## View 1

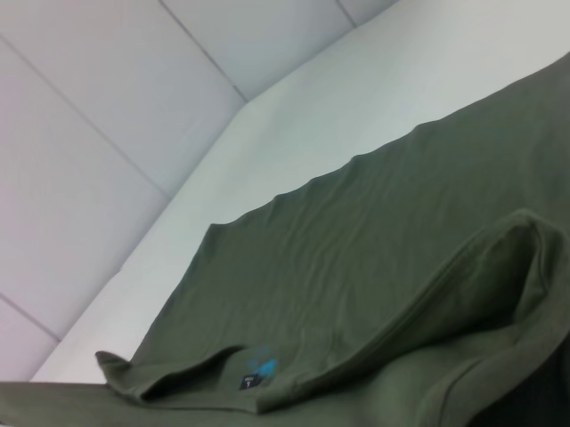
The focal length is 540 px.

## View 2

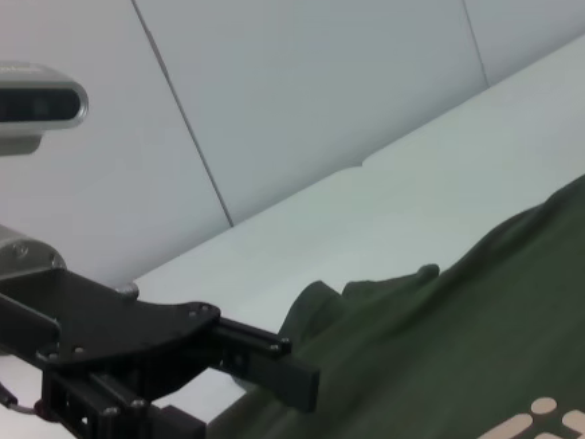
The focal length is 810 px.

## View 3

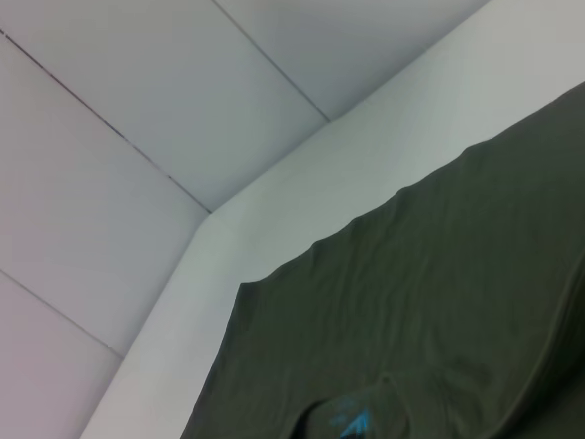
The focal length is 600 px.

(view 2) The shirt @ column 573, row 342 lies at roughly 47cm from the camera.
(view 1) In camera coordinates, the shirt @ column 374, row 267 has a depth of 42cm.
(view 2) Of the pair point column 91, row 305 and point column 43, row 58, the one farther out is point column 43, row 58.
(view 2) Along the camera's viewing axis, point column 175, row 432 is 31cm out.
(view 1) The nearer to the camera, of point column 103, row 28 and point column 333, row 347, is point column 333, row 347.
